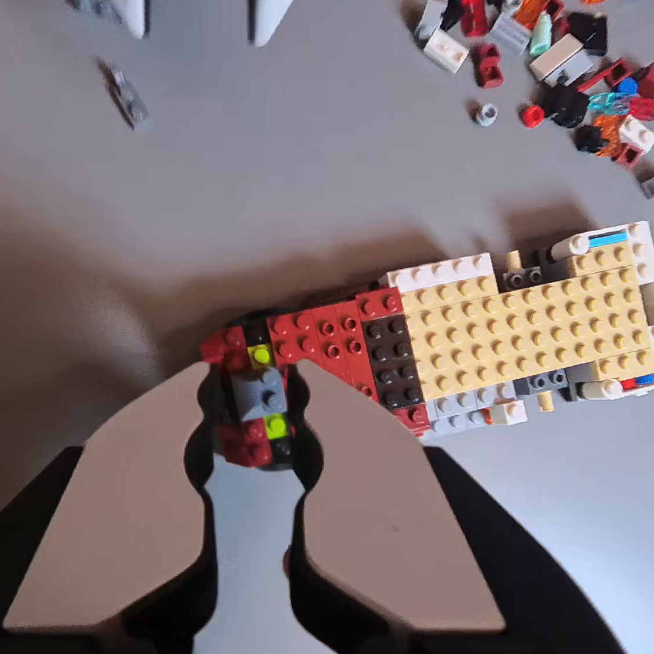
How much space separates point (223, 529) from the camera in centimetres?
16.6

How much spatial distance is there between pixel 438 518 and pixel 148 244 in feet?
0.486

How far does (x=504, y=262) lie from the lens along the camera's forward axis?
215 mm

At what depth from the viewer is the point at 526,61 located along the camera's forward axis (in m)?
0.233

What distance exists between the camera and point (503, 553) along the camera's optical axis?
7.3 cm

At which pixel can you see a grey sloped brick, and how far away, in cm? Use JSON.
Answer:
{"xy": [258, 393], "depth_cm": 15.1}

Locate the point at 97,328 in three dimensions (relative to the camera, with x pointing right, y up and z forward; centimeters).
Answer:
(-8.8, -0.1, 16.8)

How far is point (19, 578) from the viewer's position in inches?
2.26

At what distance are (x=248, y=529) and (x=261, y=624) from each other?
0.037 meters

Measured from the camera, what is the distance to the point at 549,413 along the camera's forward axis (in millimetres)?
209

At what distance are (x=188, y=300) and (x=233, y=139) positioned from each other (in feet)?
0.217

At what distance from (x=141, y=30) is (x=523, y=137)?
158 millimetres

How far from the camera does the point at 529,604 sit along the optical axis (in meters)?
0.065

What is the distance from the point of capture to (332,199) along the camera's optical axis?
7.90 inches

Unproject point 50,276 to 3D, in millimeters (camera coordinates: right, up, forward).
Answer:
(-105, 19, 167)
